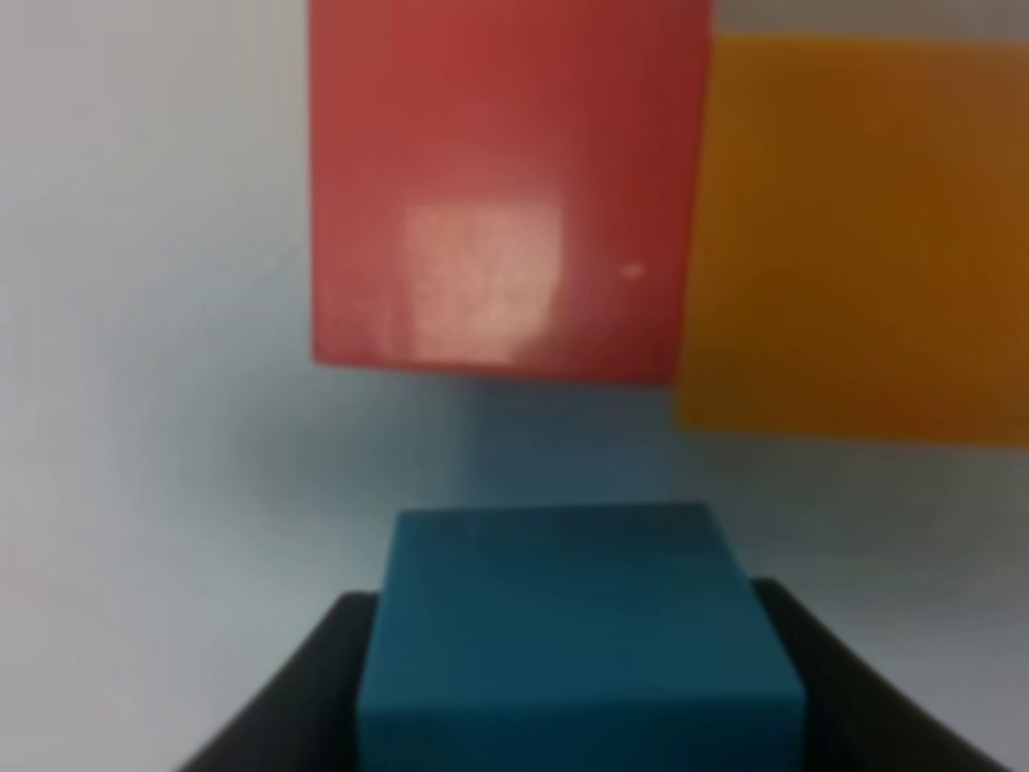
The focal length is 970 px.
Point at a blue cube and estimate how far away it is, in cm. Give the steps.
Pixel: (579, 636)
Edge pixels: (370, 637), (778, 637)
Apparent span = 778 - 370 = 408 px
True span ≈ 4.1 cm
Depth = focal length * true span / apparent span = 970 * 4.1 / 408 = 9.7 cm
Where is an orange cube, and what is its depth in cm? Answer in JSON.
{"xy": [860, 234], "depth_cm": 9.9}
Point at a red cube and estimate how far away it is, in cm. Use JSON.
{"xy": [512, 184], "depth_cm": 10.0}
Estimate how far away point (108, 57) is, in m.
0.148
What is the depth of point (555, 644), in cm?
9.7
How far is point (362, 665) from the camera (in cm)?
9.7
